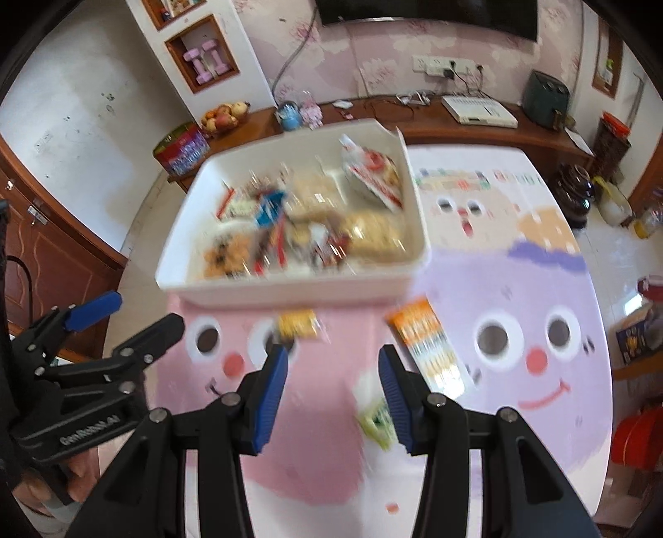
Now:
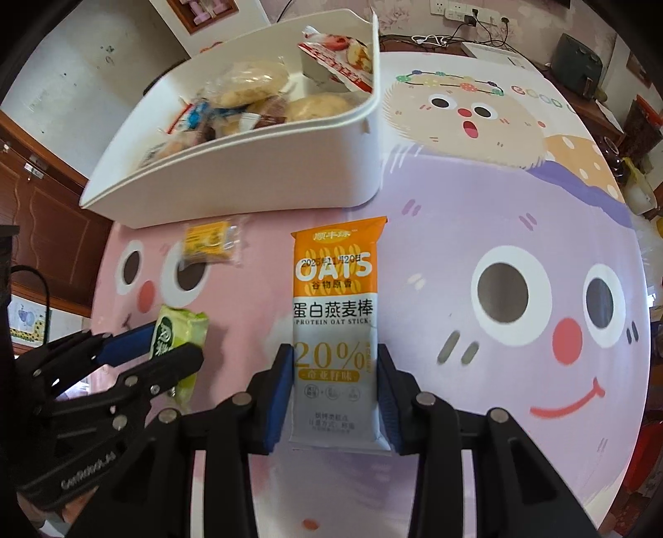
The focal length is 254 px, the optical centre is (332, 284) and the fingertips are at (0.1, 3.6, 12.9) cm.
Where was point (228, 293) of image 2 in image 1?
[320, 361]
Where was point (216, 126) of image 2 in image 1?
[286, 230]
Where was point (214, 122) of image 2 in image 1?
[285, 228]
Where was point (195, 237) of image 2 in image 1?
[289, 324]
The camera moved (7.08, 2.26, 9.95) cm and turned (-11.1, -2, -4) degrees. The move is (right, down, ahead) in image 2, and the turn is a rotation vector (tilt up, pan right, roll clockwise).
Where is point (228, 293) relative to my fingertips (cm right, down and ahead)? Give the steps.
Match in image 1: (320, 361)
Lens distortion: small
With the camera's turn undone = (320, 361) rotated by (11.1, 2, 4) degrees = (326, 309)
Disparity in x = 326 - 228 = 98 px
Pixels from centre = 326 - 332 = -6 px
Depth = (focal length * move right - pixels from centre * move ahead) / disparity = (254 * 7.08 - (-6) * 9.95) / 98 = (1798.32 - (-59.7)) / 98 = 1858.02 / 98 = 19.0 cm
Right of the camera: about -8.3 cm
Down from the camera: about 0.7 cm
Offset = (right, down, depth) - fingertips = (-8.3, 0.7, 19.0) - (0.1, 3.6, 12.9) = (-8.4, -2.9, 6.1) cm
Between the fingers? no
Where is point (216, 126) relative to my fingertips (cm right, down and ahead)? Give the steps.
Match in image 1: (286, 230)
Lens distortion: too large to triangulate
Depth by eye: about 19.1 cm
Right of the camera: about -11.2 cm
Down from the camera: about -15.3 cm
Offset = (right, down, depth) - fingertips = (-11.2, -15.3, 19.1) - (0.1, 3.6, 12.9) = (-11.3, -18.9, 6.2) cm
Between the fingers? no
